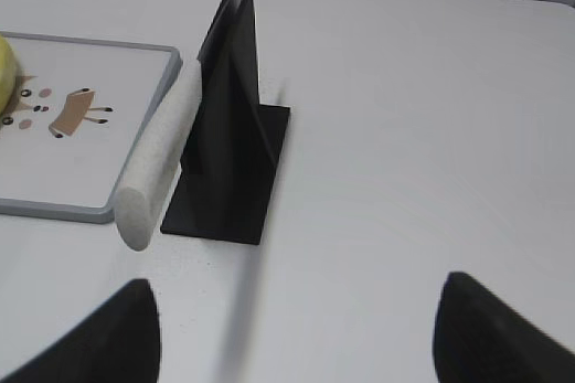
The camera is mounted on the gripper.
The TCP must translate sideways to align with the stand at <227, 150>, by two inches left.
To be level with the stand at <227, 150>, the gripper must still advance eleven inches.
